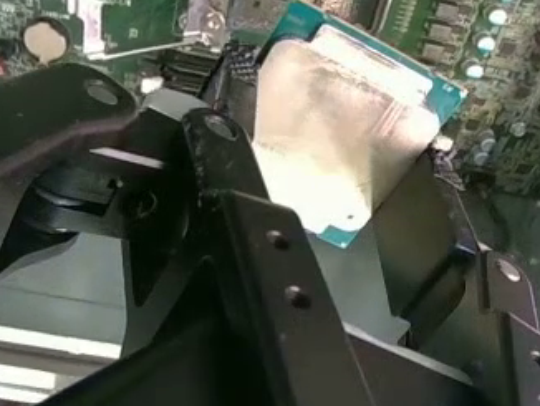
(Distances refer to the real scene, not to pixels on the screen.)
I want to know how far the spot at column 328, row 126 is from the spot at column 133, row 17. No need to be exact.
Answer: Approximately 20 centimeters.
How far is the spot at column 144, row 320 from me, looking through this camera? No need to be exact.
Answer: Approximately 10 centimeters.
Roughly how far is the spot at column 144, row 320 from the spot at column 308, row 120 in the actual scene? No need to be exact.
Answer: Approximately 6 centimeters.
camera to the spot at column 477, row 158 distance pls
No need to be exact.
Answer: Approximately 34 centimeters.
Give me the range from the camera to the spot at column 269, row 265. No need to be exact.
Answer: Approximately 8 centimeters.
